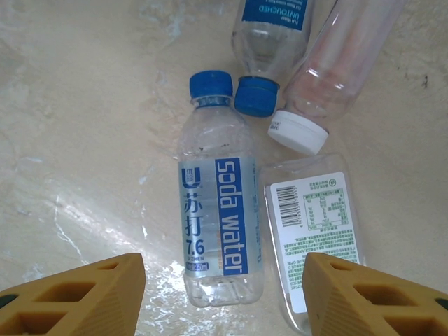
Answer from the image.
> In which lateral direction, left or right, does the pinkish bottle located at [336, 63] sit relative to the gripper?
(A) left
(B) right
B
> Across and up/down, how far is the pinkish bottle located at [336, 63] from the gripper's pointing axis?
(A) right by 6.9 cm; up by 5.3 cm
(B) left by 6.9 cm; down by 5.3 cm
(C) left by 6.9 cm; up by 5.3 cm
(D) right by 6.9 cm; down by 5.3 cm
A
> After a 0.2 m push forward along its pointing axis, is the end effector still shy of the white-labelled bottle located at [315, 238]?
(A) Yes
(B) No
B
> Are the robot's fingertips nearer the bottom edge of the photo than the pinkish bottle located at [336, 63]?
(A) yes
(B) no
A
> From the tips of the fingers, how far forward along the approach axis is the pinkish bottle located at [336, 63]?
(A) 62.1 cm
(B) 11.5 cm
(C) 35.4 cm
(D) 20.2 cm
B
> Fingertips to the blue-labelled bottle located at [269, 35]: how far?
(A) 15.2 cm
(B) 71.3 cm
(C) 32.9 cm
A
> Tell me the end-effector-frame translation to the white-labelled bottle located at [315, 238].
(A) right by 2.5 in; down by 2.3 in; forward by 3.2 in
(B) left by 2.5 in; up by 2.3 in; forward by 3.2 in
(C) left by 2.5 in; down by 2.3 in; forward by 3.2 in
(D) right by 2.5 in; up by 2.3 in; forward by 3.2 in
A
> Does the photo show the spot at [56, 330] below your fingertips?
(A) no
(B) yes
B
